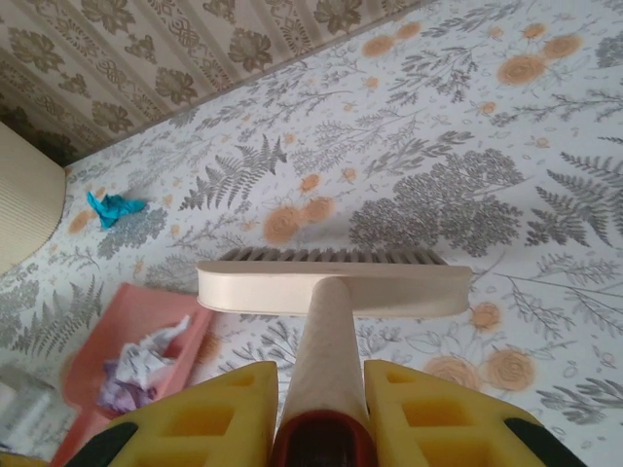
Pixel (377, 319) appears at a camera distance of 0.31 m.
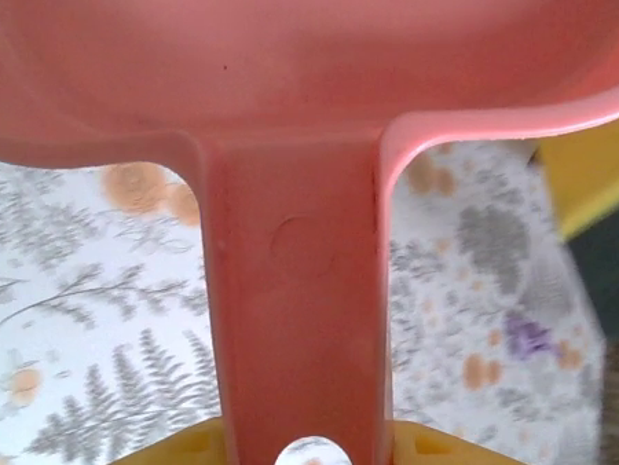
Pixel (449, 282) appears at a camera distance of 0.55 m.
